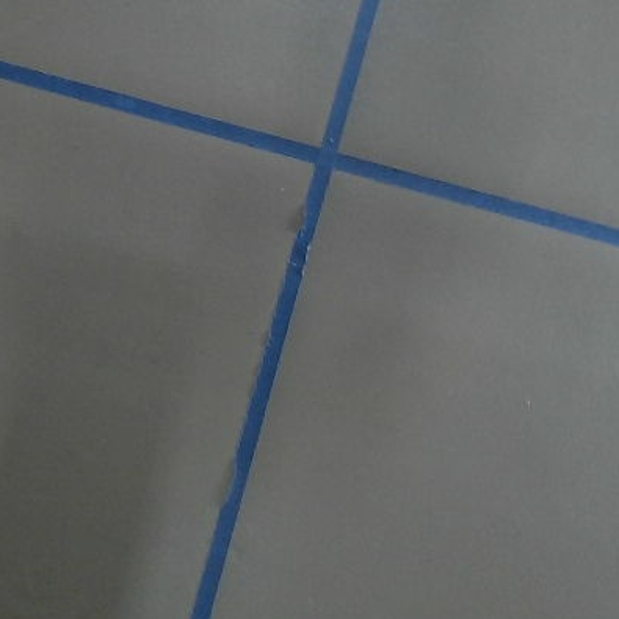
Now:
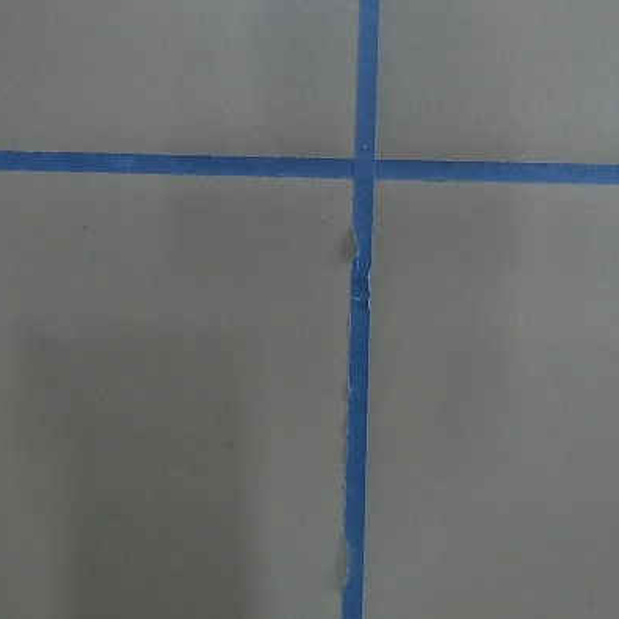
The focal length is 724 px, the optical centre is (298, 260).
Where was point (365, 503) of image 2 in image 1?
[259, 437]
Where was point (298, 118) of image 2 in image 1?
[281, 103]
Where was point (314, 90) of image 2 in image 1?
[300, 83]
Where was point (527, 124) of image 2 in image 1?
[468, 155]
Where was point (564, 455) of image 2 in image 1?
[434, 434]
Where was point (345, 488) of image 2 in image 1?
[245, 420]
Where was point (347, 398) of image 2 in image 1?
[265, 345]
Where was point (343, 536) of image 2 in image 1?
[234, 461]
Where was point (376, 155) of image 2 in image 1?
[339, 150]
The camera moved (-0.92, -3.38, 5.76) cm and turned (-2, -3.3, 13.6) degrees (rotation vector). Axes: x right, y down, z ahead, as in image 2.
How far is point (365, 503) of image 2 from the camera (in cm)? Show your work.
Match in image 1: (259, 437)
Lens distortion: small
Without the rotation = (259, 437) rotated by (2, 3.3, -13.6) degrees = (340, 410)
Shift in y = 410 − 503 = -93 px
Pixels from centre = 410 − 260 = 150 px
Depth = (focal length × move down − pixels from centre × move ahead) / shift = (724 × (-3.38) − 150 × 5.76) / (-93) = (-2447.12 − 864) / (-93) = -3311.12 / (-93) = 35.6 cm
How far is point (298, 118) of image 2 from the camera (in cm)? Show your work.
Match in image 1: (281, 103)
Lens distortion: small
Without the rotation = (281, 103) rotated by (2, 3.3, -13.6) degrees = (283, 80)
Shift in y = 80 − 118 = -38 px
Pixels from centre = 80 − 260 = -180 px
Depth = (focal length × move down − pixels from centre × move ahead) / shift = (724 × (-3.38) − (-180) × 5.76) / (-38) = (-2447.12 − (-1036.8)) / (-38) = -1410.32 / (-38) = 37.1 cm
